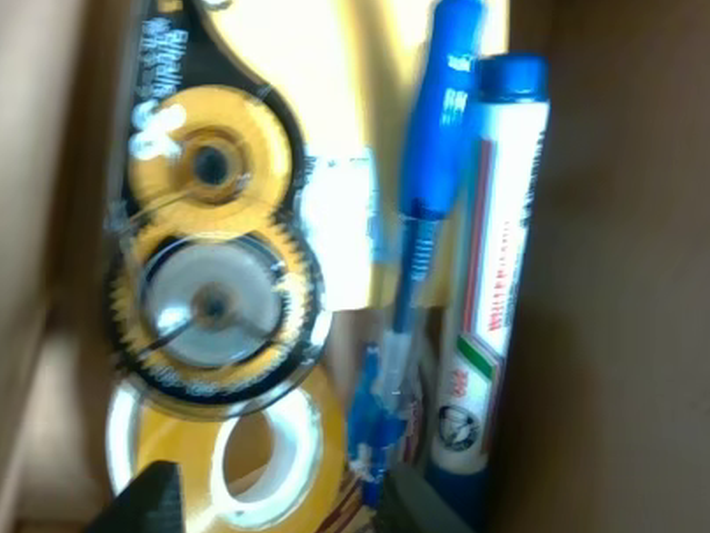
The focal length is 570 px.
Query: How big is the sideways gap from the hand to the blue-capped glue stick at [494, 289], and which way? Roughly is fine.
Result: right by 2 in
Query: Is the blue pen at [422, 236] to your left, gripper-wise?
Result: no
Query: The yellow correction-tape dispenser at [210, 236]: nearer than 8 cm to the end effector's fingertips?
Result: yes
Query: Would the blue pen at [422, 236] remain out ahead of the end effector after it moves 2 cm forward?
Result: yes
